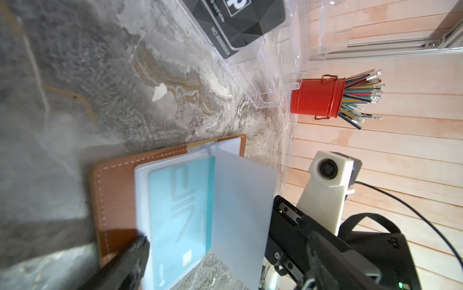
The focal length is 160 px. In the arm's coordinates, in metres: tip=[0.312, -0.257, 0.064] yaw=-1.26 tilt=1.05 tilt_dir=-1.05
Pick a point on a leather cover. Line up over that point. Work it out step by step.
Leather cover: pixel (115, 190)
Going straight down, the gripper lands at: (174, 218)
Gap right in the image ≈ -0.031 m
Gap up in the image ≈ 0.035 m
Image right, in the arm's axes = (cos(yaw), sin(yaw)) = (cos(-1.26), sin(-1.26)) = (0.306, -0.952)
Image up, in the arm's axes = (-sin(yaw), cos(yaw)) = (0.952, 0.306)
Move = gap right × image right + gap up × image up = -0.031 × (0.306, -0.952) + 0.035 × (0.952, 0.306) = (0.024, 0.040) m
New position = tip + move = (0.312, -0.257) + (0.024, 0.040) = (0.336, -0.217) m
Distance to move = √(0.024² + 0.040²) = 0.047 m
Lined up already (within 0.02 m)? 0.047 ≥ 0.02, so no
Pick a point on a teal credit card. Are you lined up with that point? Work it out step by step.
Teal credit card: pixel (175, 213)
Going straight down, the gripper lands at: (174, 218)
Gap right in the image ≈ 0.001 m
Gap up in the image ≈ 0.004 m
Image right, in the arm's axes = (cos(yaw), sin(yaw)) = (cos(-1.26), sin(-1.26)) = (0.306, -0.952)
Image up, in the arm's axes = (-sin(yaw), cos(yaw)) = (0.952, 0.306)
Move = gap right × image right + gap up × image up = 0.001 × (0.306, -0.952) + 0.004 × (0.952, 0.306) = (0.004, 0.000) m
New position = tip + move = (0.312, -0.257) + (0.004, 0.000) = (0.316, -0.257) m
Distance to move = √(0.004² + 0.000²) = 0.004 m
Lined up (within 0.02 m)? 0.004 < 0.02, so yes
